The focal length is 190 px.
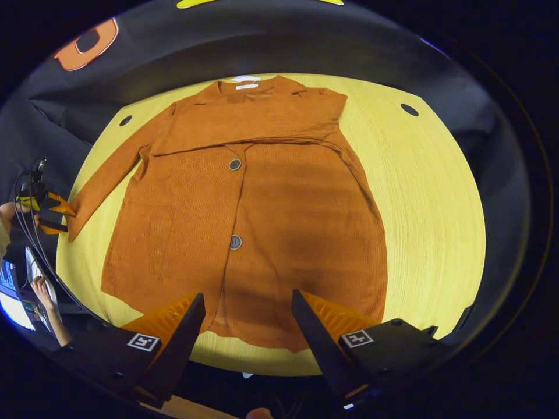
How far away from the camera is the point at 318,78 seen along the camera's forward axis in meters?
0.406

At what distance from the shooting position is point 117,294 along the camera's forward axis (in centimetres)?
20.7

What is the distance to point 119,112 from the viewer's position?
0.422 metres

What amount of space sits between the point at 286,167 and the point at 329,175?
0.066 meters

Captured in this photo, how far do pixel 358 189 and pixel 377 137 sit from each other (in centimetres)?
15.8

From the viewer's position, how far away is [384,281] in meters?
0.216

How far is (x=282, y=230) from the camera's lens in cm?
24.6

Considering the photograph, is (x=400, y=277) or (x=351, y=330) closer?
(x=351, y=330)

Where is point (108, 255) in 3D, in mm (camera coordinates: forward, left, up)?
(230, 315, -99)

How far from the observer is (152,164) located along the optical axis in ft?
0.989

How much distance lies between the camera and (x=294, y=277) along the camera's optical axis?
22.3cm

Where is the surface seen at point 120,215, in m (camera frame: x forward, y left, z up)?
(0.257, 0.295, -0.010)

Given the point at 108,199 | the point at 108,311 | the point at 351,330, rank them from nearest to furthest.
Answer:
the point at 351,330 → the point at 108,311 → the point at 108,199

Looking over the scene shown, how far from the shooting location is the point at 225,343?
0.194 m

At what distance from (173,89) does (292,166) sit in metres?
0.541

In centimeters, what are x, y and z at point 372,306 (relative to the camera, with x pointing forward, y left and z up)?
(20.2, -13.6, -14.8)

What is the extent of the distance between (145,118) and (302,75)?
48.1 centimetres

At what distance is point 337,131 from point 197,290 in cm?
36.4

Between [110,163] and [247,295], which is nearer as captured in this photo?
[247,295]

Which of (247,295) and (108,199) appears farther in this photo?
(108,199)

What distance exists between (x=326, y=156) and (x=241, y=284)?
252 mm

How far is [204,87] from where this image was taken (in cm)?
40.7

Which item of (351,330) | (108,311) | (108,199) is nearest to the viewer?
(351,330)
